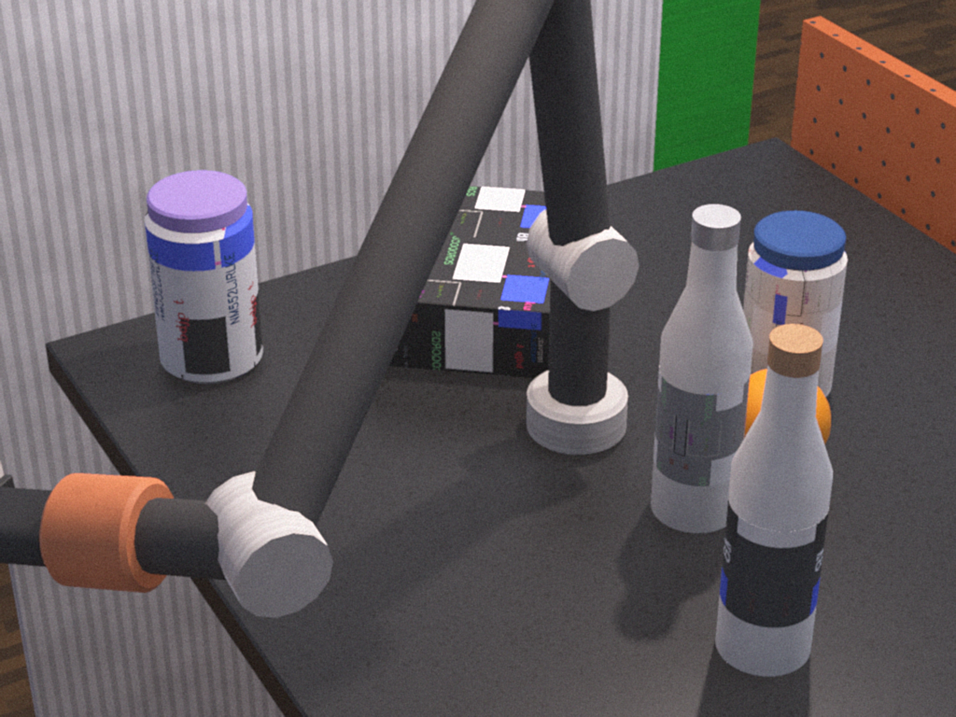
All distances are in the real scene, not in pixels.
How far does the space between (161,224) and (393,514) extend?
0.274 metres

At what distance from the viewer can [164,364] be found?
145.1 cm

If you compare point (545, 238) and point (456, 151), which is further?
point (545, 238)

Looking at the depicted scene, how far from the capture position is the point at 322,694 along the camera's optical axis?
1.165 meters

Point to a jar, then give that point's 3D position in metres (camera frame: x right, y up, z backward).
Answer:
(203, 276), at (-0.201, 0.060, -1.387)

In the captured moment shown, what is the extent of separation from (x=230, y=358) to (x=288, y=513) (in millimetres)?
422

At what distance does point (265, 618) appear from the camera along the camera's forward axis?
1.223 meters

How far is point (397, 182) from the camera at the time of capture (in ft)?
3.604

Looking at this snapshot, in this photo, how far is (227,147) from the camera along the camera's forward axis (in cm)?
174.4

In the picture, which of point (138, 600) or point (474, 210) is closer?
point (474, 210)

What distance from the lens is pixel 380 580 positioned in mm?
1255

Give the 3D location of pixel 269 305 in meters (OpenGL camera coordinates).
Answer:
(-0.170, 0.043, -1.540)

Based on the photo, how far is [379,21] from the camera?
5.772ft

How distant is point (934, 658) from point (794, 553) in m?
0.141

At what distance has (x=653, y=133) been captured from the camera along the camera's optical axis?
78.66 inches

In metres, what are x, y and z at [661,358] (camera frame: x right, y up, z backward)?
(0.121, 0.000, -1.247)

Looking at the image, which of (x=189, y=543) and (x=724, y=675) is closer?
(x=189, y=543)

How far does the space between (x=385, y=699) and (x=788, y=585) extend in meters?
0.255
